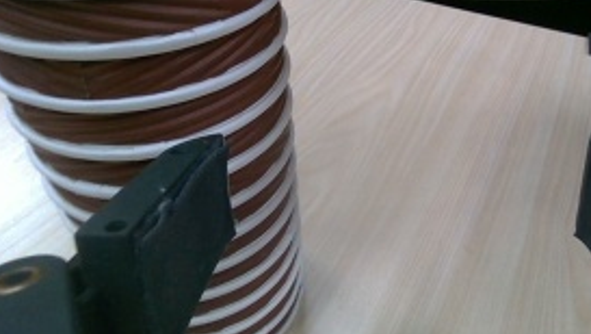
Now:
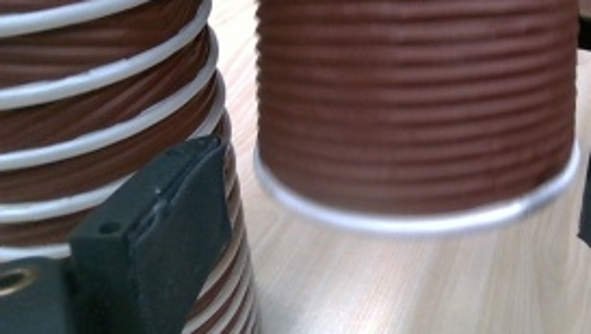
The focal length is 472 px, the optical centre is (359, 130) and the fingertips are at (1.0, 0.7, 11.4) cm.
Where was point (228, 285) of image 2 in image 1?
[281, 244]
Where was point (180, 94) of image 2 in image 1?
[258, 57]
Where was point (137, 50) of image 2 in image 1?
[230, 13]
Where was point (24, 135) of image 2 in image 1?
[136, 83]
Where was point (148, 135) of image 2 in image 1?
[231, 91]
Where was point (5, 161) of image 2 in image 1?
[119, 105]
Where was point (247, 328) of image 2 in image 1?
[295, 287]
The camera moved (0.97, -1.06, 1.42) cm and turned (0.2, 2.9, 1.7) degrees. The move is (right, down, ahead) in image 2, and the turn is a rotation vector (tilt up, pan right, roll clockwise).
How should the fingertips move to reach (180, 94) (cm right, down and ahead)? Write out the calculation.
In image 1: (258, 57)
Lens distortion: small
Corrected for the turn = (258, 57) rotated by (-0.2, -2.9, -1.7) degrees = (231, 61)
Shift in x = 231 − 180 = 51 px
Pixels from centre = 231 − 359 = -128 px
Depth = (focal length × move right − pixels from centre × move ahead) ÷ shift = (472 × 0.97 − (-128) × 1.42) ÷ 51 = (457.84 − (-181.76)) ÷ 51 = 639.6 ÷ 51 = 12.5 cm
Right of the camera = (x − centre x) × depth ÷ focal length = (180 − 359) × 12.5 ÷ 472 = -4.7 cm
Down from the camera = (y − centre y) × depth ÷ focal length = (94 − 130) × 12.5 ÷ 472 = -1.0 cm
From the fingertips = (right, down, depth) − fingertips = (-4.7, -1.0, 12.5) − (1.0, 0.7, 11.4) = (-5.7, -1.7, 1.1) cm
If I closed now, would that point be between the fingertips? no
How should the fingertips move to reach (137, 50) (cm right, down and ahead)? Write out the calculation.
In image 1: (230, 13)
Lens distortion: small
Corrected for the turn = (230, 13) rotated by (-0.2, -2.9, -1.7) degrees = (201, 17)
Shift in x = 201 − 137 = 64 px
Pixels from centre = 201 − 359 = -158 px
Depth = (focal length × move right − pixels from centre × move ahead) ÷ shift = (472 × 0.97 − (-158) × 1.42) ÷ 64 = (457.84 − (-224.36)) ÷ 64 = 682.2 ÷ 64 = 10.7 cm
Right of the camera = (x − centre x) × depth ÷ focal length = (137 − 359) × 10.7 ÷ 472 = -5.0 cm
Down from the camera = (y − centre y) × depth ÷ focal length = (50 − 130) × 10.7 ÷ 472 = -1.8 cm
From the fingertips = (right, down, depth) − fingertips = (-5.0, -1.8, 10.7) − (1.0, 0.7, 11.4) = (-6.0, -2.5, -0.7) cm
If I closed now, would that point be between the fingertips? no
